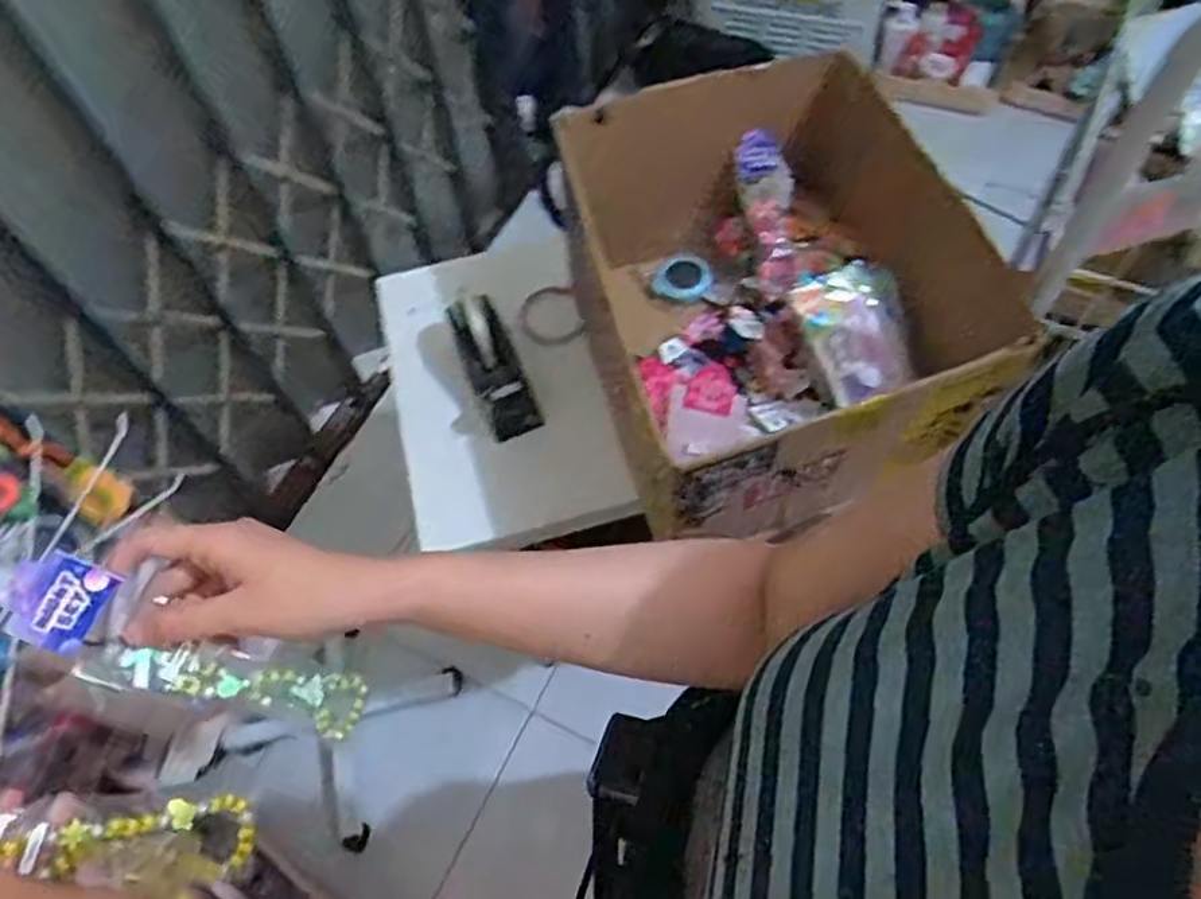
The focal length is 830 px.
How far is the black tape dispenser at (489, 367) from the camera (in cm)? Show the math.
Edges: (462, 295), (521, 435)
Actual size: about 16.9 cm
Size in pixels = sqrt((521 - 462)^2 + (435 - 295)^2) = 152 px
Depth = focal length * actual size / size in pixels = 830 * 16.9 / 152 = 92.3 cm
